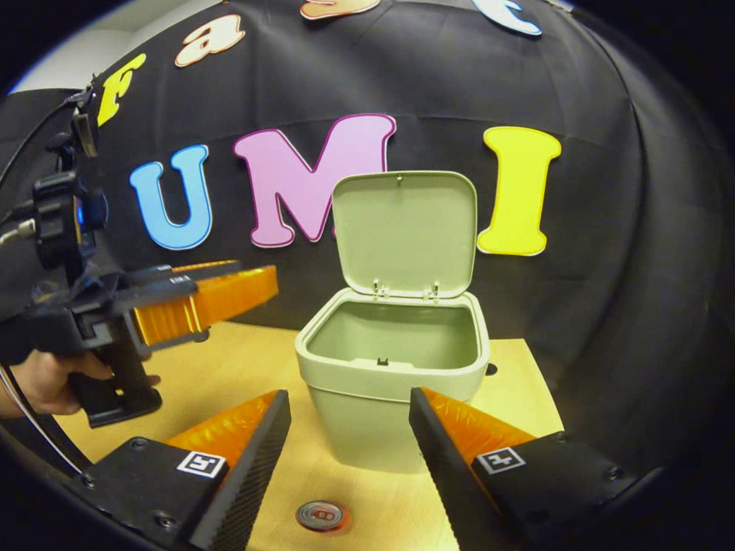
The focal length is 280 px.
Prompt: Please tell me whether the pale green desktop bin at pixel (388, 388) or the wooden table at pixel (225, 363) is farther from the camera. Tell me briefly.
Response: The wooden table is the more distant one.

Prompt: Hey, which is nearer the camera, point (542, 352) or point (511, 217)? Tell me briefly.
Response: Point (511, 217) is nearer the lens.

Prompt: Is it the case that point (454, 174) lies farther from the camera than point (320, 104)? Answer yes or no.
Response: No.

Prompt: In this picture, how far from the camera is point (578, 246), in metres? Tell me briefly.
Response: Point (578, 246) sits about 0.480 metres away.

